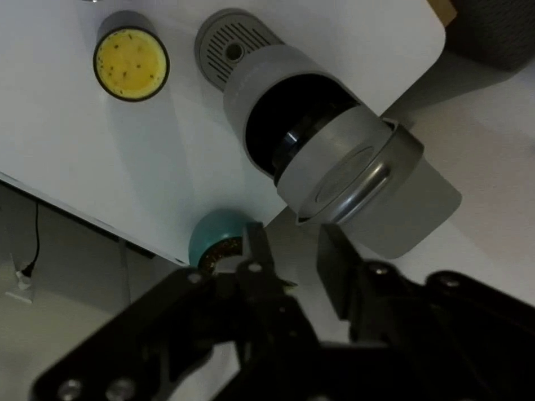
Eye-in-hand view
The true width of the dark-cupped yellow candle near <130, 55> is 8.8 cm.
